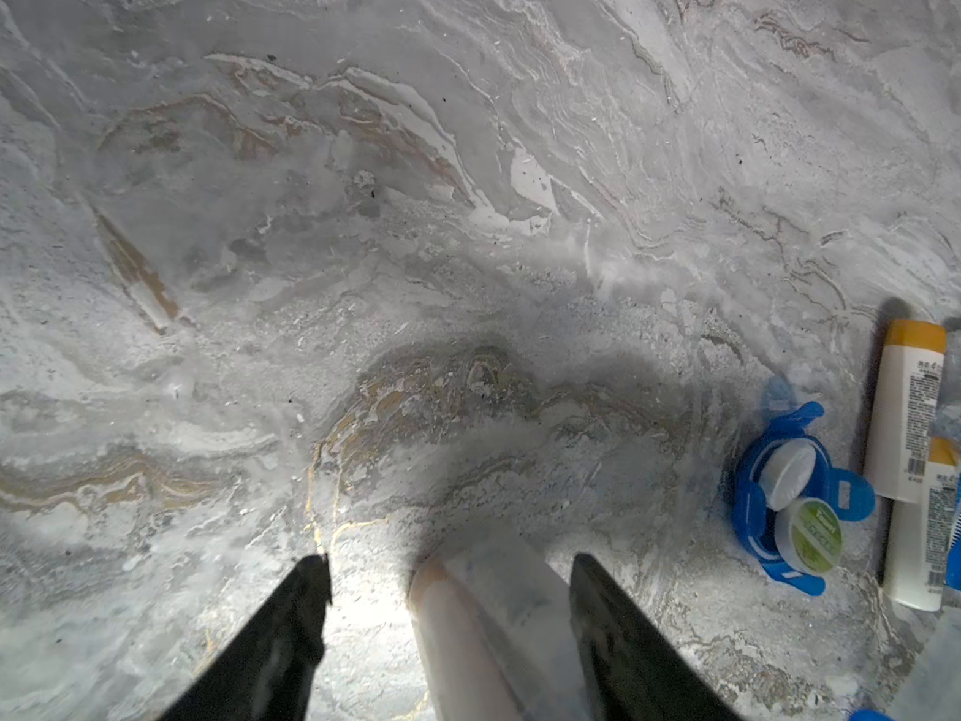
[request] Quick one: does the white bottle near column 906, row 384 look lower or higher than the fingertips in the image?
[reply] In the image, the white bottle near column 906, row 384 appears higher than the fingertips.
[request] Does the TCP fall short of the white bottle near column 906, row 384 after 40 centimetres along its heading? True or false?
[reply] false
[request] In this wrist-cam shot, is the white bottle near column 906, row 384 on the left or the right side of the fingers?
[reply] My answer: right.
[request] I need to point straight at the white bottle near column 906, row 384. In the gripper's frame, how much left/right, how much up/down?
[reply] Move the gripper 32.2 centimetres right and 6.4 centimetres down.
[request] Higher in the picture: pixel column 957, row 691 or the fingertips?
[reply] In the picture, the fingertips appear higher than pixel column 957, row 691.
